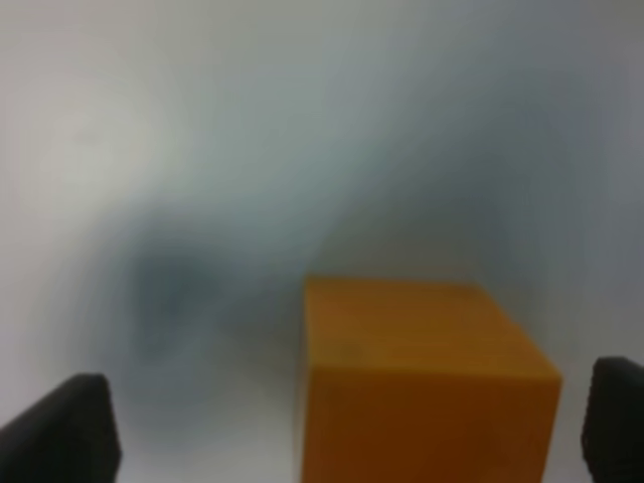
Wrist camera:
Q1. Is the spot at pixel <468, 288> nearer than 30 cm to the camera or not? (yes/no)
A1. Yes

